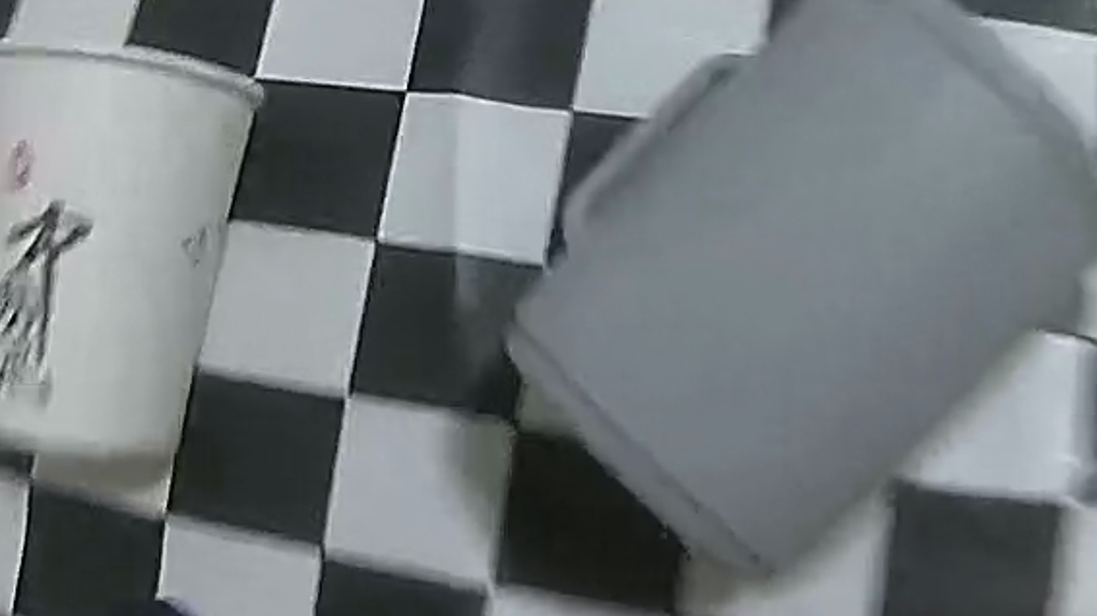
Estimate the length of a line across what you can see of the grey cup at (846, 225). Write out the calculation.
True size ≈ 10.3 cm
Edge pixels: (594, 453), (1022, 67)
Size in pixels = √((1022 - 594)² + (453 - 67)²) = 576 px
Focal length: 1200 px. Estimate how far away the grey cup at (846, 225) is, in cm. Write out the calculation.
Depth = focal length × true size / size in pixels = 1200 × 10.3 / 576 = 21.5 cm
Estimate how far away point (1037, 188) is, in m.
0.212
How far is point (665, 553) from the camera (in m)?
0.278
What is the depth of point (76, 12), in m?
0.315
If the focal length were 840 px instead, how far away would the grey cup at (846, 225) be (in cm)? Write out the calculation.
Depth = focal length × true size / size in pixels = 840 × 10.3 / 576 = 15.0 cm
